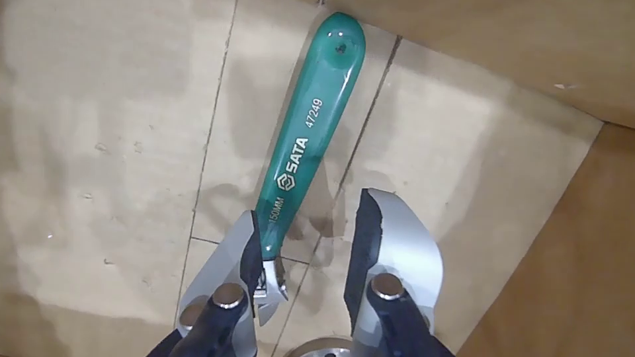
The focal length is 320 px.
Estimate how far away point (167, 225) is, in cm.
15.0
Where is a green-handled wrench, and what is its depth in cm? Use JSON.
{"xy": [337, 49], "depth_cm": 11.1}
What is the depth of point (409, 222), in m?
0.105
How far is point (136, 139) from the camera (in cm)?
13.2
